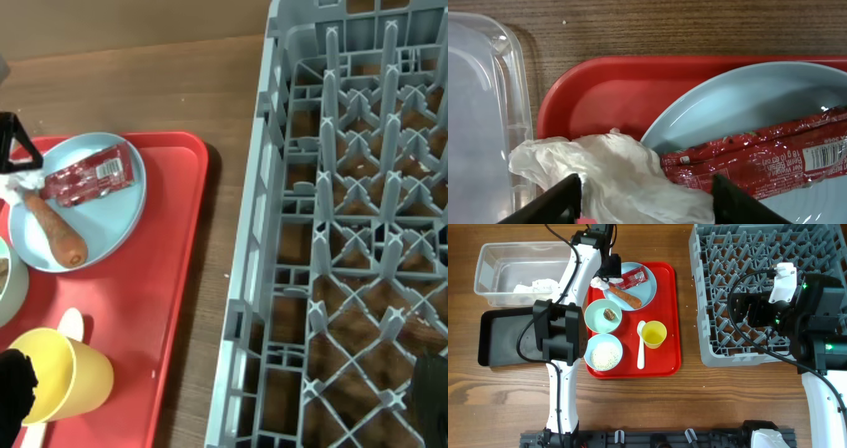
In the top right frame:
### How far do the arm's fingertips sit from the red wrapper seen at (760, 155)? Use a full sentence.
The red wrapper seen at (760, 155) sits 72 millimetres from the gripper's fingertips.

### how far left-right is the crumpled white napkin seen at (616, 171) relative to the hand
Use a full sentence.
I need to move sideways to line up with the crumpled white napkin seen at (616, 171), and the move is 16 millimetres to the left.

### camera to the crumpled white napkin seen at (616, 171) distance pls
Use a full sentence.
The estimated depth of the crumpled white napkin seen at (616, 171) from the camera is 108 millimetres.

